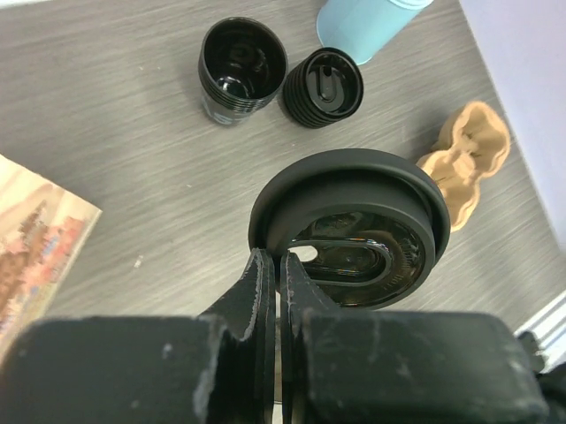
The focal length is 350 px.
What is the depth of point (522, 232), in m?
0.622
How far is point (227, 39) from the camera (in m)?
0.366
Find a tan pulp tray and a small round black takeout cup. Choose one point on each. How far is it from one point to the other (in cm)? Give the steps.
Tan pulp tray: at (472, 147), depth ≈ 56.0 cm
Small round black takeout cup: at (242, 61), depth ≈ 40.1 cm
Difference across the image ≈ 36.1 cm
Depth difference = 56.0 - 40.1 = 15.9 cm
Straight-line distance = sqrt(difference across the image^2 + depth difference^2) = sqrt(36.1^2 + 15.9^2) = 39.4 cm
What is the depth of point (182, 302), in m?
0.420
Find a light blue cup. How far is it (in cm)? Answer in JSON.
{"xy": [356, 26], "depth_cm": 45.9}
